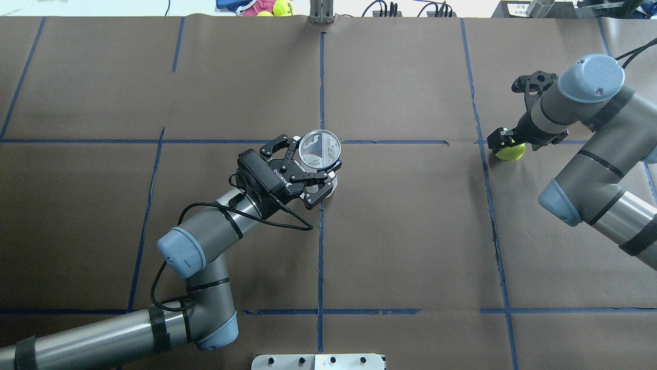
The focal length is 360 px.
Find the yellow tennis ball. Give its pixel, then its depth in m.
(511, 153), 0.834 m
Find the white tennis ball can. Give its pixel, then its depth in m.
(319, 149), 0.742 m
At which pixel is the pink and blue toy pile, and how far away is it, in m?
(242, 8), 1.163 m
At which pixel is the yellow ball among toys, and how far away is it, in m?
(281, 8), 1.113 m
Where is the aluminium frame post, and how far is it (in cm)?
(321, 11), 99.0 cm
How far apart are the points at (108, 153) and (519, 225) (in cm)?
99.7
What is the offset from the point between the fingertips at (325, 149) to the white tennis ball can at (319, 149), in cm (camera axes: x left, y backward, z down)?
1.5, -6.5, -0.6
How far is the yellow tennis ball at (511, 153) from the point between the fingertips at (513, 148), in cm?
2.3
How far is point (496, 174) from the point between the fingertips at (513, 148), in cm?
7.0
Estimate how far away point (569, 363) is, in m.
0.729
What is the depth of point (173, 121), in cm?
91.1
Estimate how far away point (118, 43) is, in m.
0.997
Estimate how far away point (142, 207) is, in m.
0.830
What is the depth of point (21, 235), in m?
0.801
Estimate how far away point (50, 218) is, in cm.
82.1
